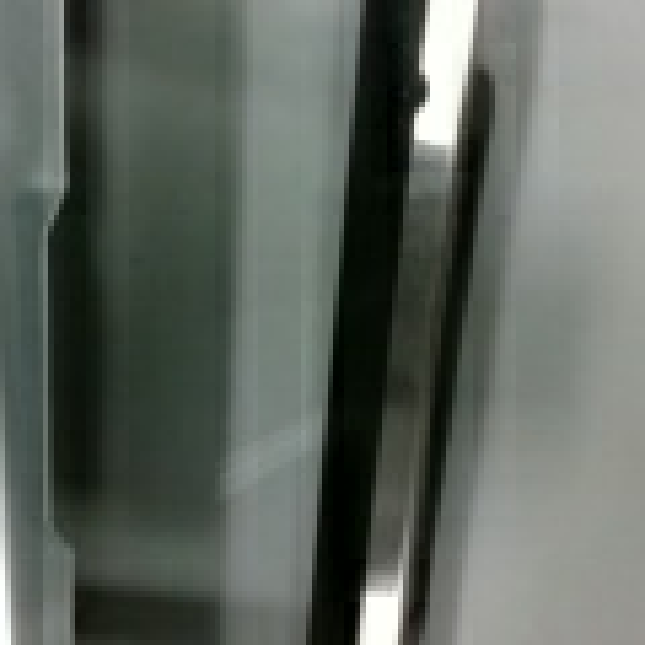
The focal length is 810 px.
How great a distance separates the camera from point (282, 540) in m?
0.306

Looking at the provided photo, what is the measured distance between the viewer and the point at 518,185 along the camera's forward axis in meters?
0.252

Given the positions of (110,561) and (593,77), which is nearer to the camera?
(593,77)

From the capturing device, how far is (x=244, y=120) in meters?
0.271

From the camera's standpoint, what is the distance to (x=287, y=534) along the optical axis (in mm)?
305

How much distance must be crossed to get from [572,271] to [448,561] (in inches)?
4.40

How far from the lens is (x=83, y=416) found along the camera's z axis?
309 mm

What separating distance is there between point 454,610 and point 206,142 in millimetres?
186

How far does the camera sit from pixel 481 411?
273 mm

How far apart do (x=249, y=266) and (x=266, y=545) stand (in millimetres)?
107

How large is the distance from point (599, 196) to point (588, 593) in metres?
0.134

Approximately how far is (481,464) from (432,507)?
2.4 cm

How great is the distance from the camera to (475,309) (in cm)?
26.5

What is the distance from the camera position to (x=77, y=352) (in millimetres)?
303

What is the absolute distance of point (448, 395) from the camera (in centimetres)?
27.4

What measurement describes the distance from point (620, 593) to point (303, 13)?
0.712ft

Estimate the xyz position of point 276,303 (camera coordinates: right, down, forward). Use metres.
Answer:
(-0.025, -0.015, 0.282)

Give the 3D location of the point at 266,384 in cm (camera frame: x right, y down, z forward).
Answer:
(-3.0, 1.3, 29.0)

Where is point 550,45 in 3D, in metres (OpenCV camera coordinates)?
(0.059, -0.088, 0.240)
